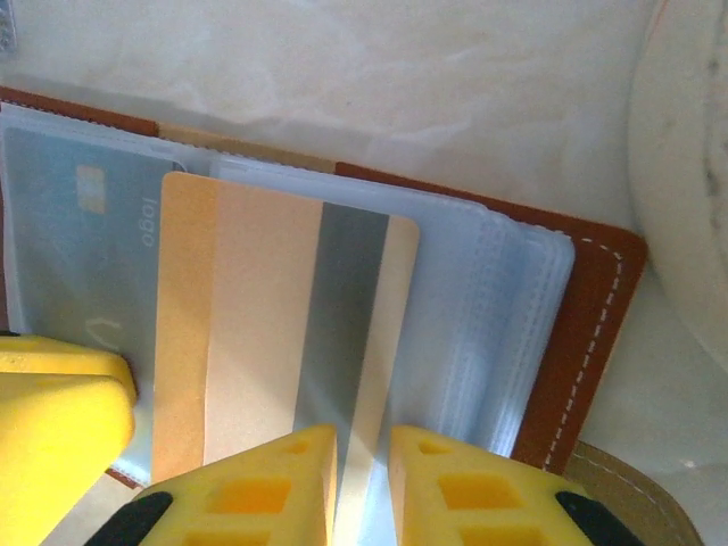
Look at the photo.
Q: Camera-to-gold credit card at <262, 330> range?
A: 93 millimetres.
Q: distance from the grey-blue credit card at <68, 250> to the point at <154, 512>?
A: 80 millimetres.
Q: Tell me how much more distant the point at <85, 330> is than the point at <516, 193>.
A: 33 millimetres.
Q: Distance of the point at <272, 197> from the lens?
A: 86 millimetres.
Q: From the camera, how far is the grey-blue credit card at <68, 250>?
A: 112 millimetres.
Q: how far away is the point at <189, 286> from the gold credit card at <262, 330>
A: 20 millimetres.
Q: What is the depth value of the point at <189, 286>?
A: 97 millimetres.
